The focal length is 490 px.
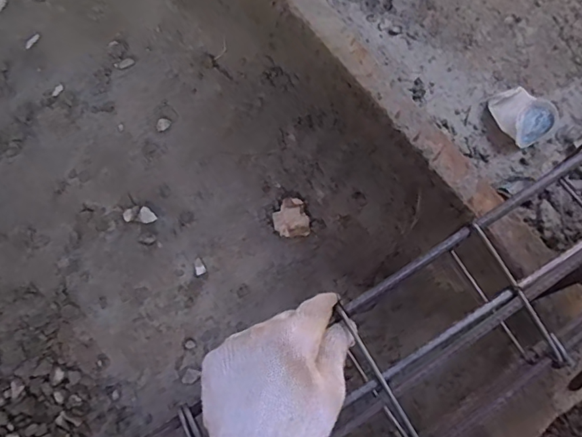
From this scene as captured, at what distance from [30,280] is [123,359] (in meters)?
0.20

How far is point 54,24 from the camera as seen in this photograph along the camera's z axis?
90.5 cm

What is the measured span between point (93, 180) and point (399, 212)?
1.660ft

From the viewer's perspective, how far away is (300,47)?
690mm

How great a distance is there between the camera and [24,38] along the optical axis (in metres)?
0.90

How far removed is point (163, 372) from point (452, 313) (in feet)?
1.36

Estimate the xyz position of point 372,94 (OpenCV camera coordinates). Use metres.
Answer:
(0.102, -0.155, 0.619)

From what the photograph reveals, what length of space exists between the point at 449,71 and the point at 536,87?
5.40 inches

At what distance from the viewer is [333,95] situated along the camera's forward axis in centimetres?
69.1

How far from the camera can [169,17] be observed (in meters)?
0.86

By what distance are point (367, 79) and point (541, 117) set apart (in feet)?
0.91

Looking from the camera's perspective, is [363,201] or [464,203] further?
[363,201]

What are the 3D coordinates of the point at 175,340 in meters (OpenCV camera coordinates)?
(-0.175, 0.185, 0.747)

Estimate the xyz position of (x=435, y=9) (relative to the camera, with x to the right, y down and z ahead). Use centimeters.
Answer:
(23.7, -34.3, 81.2)

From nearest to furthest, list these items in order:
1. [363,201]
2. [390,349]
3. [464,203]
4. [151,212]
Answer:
[464,203], [390,349], [363,201], [151,212]

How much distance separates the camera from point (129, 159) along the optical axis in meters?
0.84

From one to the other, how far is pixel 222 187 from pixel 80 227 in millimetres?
238

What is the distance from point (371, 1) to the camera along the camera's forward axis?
810 millimetres

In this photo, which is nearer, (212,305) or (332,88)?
(332,88)

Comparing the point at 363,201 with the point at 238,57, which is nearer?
the point at 363,201

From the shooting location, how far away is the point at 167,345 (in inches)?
29.33

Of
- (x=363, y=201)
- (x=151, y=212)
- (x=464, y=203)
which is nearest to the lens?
(x=464, y=203)

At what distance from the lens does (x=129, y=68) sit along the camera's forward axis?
0.87 meters
